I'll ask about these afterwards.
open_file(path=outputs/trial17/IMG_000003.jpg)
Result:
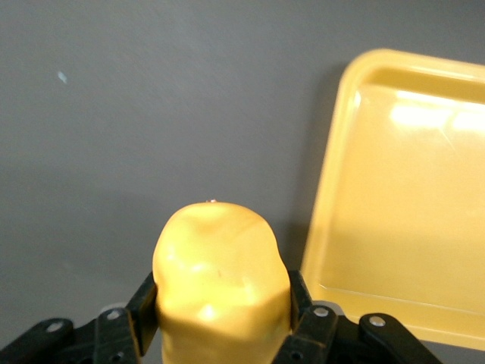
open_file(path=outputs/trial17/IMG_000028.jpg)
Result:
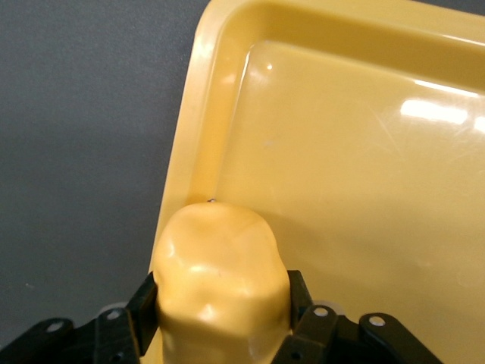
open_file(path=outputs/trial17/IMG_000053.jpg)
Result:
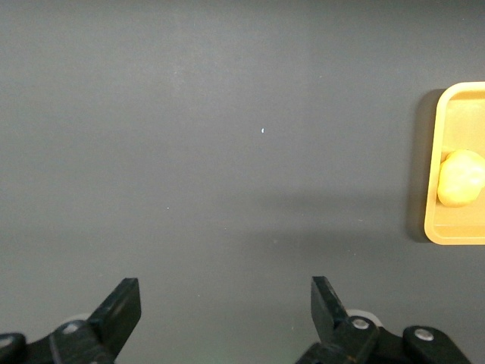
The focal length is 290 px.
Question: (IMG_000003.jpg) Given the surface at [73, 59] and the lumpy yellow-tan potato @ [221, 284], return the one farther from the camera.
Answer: the surface at [73, 59]

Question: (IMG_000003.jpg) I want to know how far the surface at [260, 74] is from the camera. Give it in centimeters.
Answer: 28.8 centimeters

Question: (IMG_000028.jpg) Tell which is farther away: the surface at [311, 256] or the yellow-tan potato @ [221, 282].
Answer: the surface at [311, 256]

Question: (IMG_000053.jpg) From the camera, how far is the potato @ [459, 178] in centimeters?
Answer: 45.6 centimeters

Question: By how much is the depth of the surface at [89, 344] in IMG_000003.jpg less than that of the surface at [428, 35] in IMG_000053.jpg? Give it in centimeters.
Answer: 35.3 centimeters

